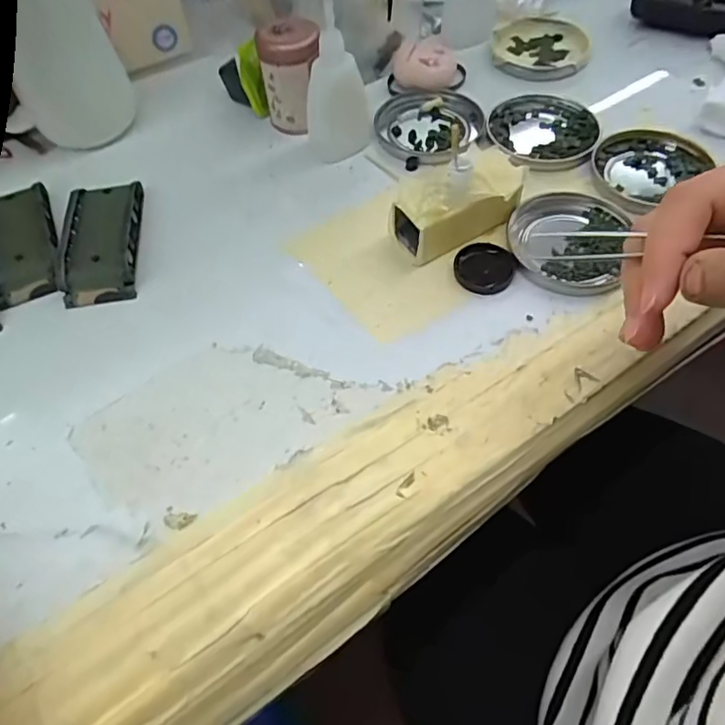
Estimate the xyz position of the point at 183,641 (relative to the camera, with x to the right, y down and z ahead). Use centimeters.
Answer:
(-7.4, 11.5, 22.6)

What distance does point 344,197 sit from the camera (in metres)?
0.376

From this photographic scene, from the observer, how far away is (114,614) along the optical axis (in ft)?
0.773

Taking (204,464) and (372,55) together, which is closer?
(204,464)

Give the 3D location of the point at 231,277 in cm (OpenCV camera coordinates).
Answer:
(-8.3, -5.4, 34.8)

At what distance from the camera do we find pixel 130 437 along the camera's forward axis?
28.5cm

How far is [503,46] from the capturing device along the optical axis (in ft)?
1.537

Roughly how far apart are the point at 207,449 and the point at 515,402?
0.161 meters

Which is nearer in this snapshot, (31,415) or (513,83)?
(31,415)

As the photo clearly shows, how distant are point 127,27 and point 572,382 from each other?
17.06 inches

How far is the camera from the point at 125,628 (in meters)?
0.229

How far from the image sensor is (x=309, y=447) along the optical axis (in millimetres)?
278

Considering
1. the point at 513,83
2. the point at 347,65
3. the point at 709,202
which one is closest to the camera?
the point at 709,202

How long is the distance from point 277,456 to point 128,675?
0.358 feet

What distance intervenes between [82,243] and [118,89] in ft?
0.513

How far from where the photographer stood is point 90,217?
1.182 feet

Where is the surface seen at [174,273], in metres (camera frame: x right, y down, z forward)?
(-0.120, -0.057, 0.350)

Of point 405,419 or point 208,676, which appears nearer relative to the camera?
point 208,676

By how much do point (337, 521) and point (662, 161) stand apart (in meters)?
0.332

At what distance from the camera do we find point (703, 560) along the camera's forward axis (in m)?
0.348

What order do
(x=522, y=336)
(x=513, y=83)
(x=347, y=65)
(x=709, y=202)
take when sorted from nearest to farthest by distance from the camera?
1. (x=709, y=202)
2. (x=522, y=336)
3. (x=347, y=65)
4. (x=513, y=83)

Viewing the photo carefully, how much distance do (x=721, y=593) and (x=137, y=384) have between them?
32.8cm

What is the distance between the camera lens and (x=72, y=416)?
0.292m
